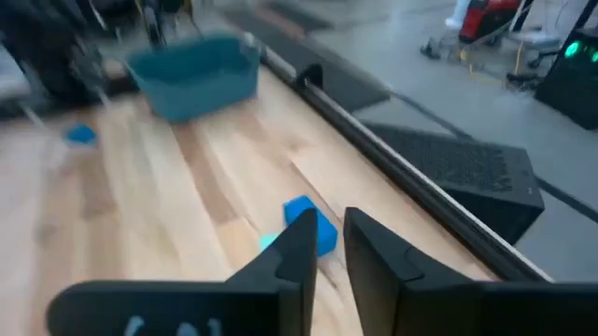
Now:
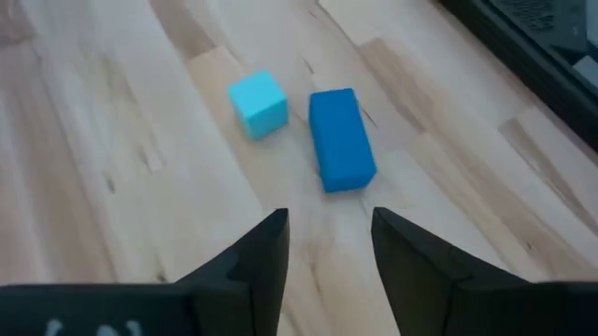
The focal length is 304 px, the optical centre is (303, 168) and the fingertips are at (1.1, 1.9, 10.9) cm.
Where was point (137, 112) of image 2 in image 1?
[176, 258]
